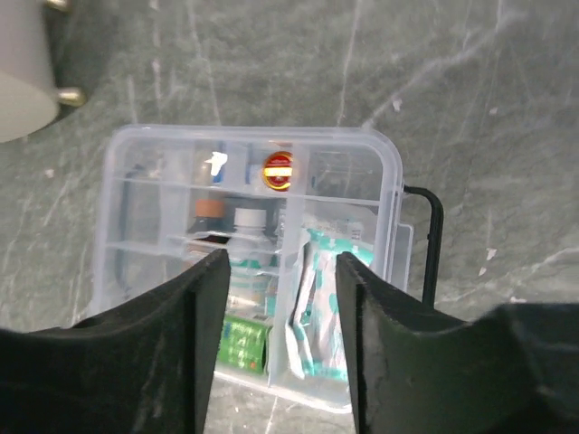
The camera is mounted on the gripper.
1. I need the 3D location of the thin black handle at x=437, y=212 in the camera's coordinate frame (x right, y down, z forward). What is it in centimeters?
(11.7, -0.2, 29.4)
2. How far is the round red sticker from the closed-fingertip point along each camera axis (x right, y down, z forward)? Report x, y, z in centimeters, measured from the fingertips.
(-1.0, -4.4, 7.6)
